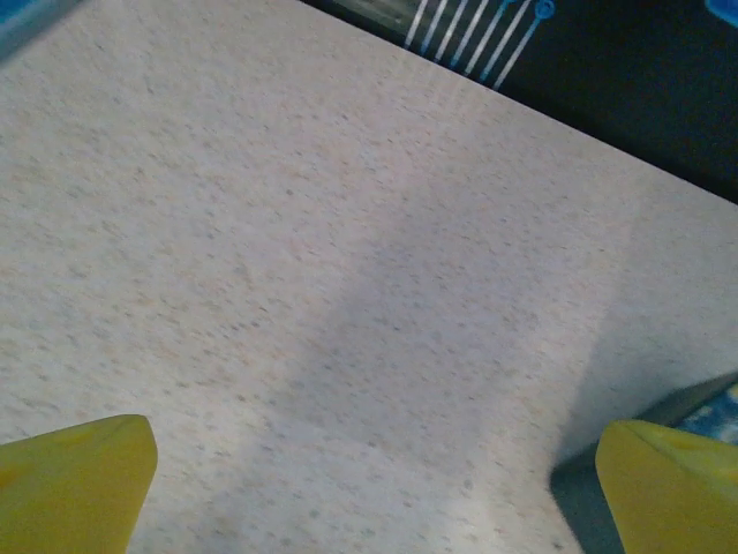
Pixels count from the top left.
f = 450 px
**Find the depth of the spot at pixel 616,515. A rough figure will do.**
approx. 87 mm

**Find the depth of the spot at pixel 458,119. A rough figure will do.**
approx. 449 mm

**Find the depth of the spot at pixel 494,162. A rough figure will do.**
approx. 431 mm

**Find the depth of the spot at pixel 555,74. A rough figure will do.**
approx. 483 mm

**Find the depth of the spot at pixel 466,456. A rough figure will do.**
approx. 279 mm

